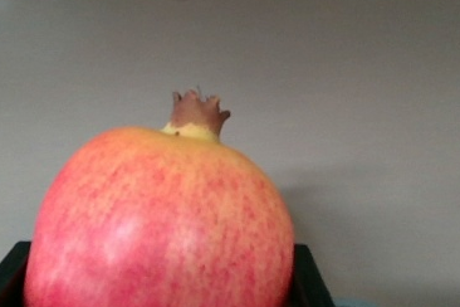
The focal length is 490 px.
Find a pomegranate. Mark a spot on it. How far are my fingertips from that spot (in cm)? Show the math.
Where the fingertips would meet: pixel (166, 261), depth ≈ 16.4 cm
Pomegranate: pixel (160, 264), depth ≈ 10.6 cm
Forward = object depth − fingertip depth = 10.6 − 16.4 = -5.8 cm
Right of the fingertips ≈ 0.3 cm
Down from the fingertips ≈ -2.0 cm
Total distance = √(forward² + right² + down²) = √((-5.8)² + 0.3² + (-2.0)²) = 6.1 cm
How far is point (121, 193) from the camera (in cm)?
11.6
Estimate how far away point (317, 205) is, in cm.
23.6
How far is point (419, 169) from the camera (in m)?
0.230
